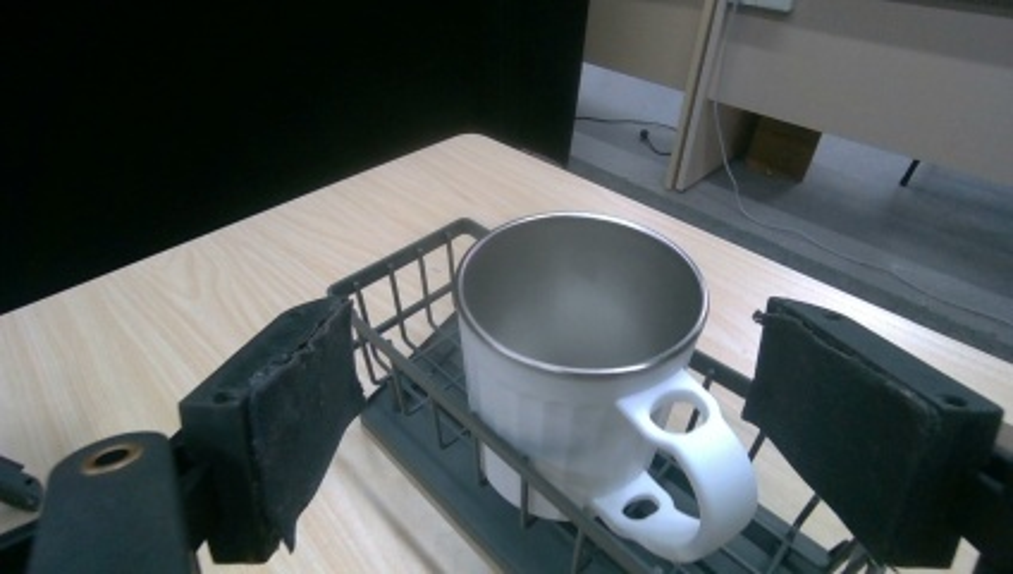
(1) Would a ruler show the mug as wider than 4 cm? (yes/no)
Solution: Yes.
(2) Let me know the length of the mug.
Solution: 12.6 cm.
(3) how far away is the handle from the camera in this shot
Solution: 17.0 cm.
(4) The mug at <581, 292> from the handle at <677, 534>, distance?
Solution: 10.1 cm.
